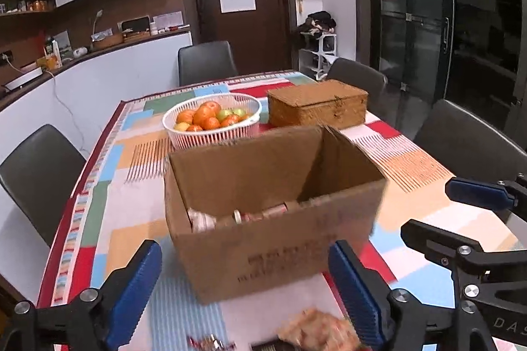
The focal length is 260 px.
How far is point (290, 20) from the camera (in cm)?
207.8
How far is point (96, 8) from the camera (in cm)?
157.1
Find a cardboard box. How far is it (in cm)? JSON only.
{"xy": [314, 167], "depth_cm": 40.0}
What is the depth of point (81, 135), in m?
1.52
